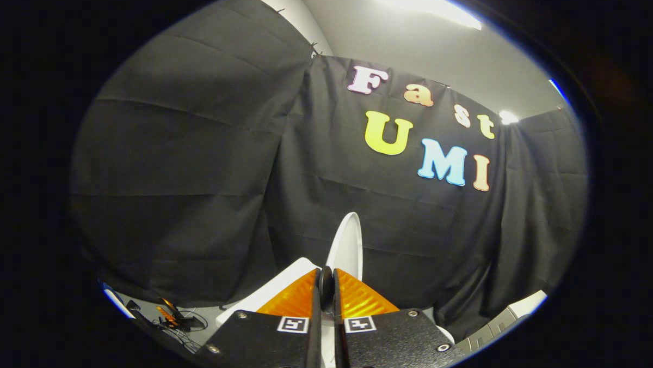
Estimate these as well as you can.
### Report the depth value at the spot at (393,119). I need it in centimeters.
112.7

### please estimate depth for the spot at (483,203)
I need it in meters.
0.957

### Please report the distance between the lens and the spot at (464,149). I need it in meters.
1.045

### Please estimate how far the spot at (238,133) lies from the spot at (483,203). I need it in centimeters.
169.0

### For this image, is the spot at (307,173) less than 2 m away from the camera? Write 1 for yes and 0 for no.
1

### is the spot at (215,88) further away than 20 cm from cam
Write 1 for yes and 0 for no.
1

